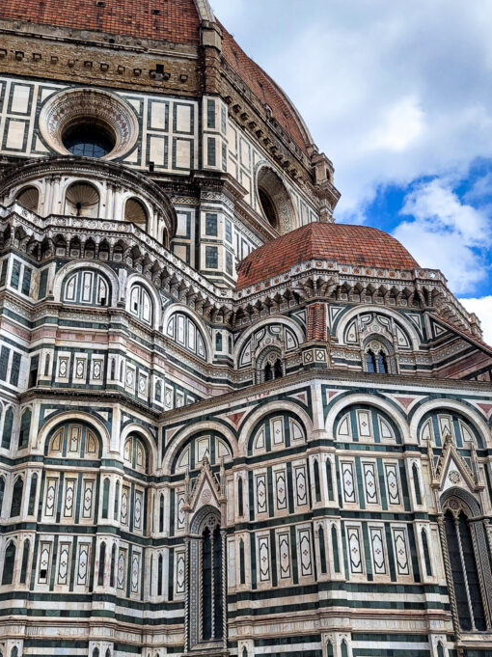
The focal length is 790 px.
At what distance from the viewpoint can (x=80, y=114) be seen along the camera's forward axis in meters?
35.7

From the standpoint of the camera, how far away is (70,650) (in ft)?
70.0

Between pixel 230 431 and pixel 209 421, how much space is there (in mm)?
989

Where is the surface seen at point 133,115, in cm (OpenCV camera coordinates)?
(-510, -966, 3549)

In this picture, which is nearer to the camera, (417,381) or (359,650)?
(359,650)

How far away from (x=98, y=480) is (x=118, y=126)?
18208mm

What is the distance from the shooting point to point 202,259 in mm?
33215

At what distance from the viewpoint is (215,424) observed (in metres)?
25.4

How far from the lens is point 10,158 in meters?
32.2

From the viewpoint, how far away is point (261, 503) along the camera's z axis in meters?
23.2

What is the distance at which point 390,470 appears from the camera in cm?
2303

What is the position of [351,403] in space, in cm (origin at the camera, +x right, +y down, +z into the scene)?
(314, 225, 2378)

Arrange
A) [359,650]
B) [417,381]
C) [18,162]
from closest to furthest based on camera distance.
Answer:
[359,650] → [417,381] → [18,162]

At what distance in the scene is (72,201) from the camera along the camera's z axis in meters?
29.9

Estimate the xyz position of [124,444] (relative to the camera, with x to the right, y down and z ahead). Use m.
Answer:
(-3.88, 3.70, 25.00)

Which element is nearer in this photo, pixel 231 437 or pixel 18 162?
pixel 231 437

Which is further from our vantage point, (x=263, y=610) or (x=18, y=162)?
(x=18, y=162)

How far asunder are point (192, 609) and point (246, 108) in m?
25.4

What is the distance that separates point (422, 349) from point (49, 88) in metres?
19.8

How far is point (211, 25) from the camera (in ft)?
132

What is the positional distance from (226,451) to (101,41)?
73.7 ft

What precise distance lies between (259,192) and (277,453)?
66.5 feet

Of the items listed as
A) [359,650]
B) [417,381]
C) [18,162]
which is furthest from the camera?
[18,162]
